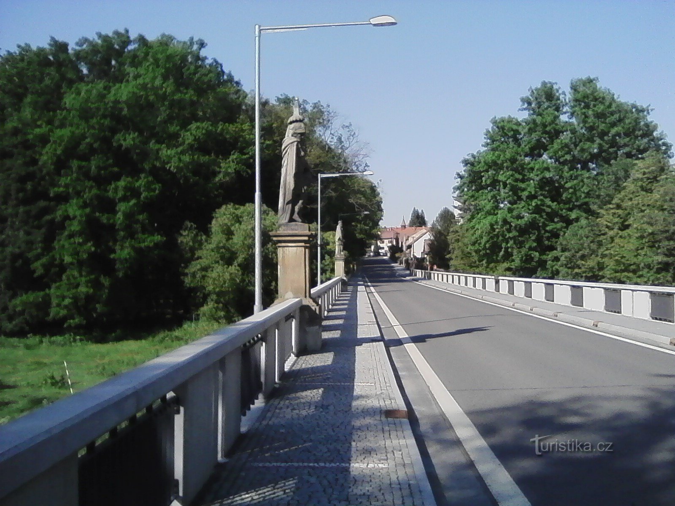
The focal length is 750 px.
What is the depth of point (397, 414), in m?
8.47
